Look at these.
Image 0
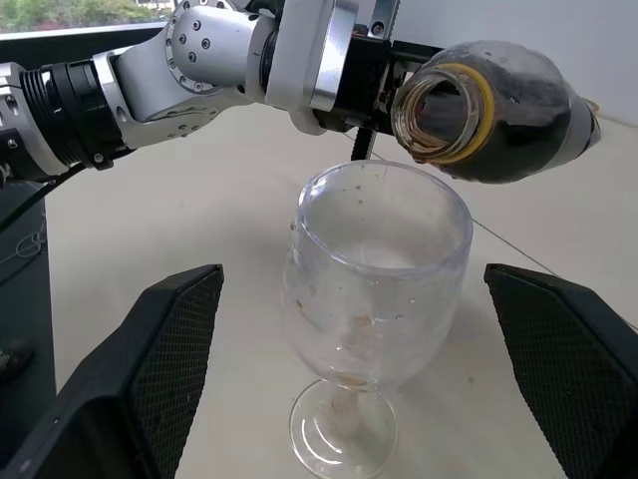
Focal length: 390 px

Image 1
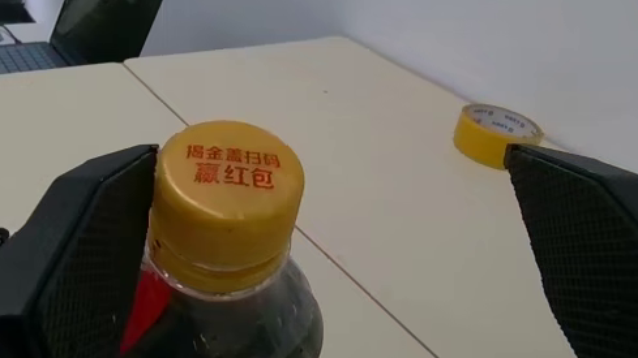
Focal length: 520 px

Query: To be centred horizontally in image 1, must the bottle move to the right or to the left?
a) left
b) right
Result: b
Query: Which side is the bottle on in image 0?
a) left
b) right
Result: b
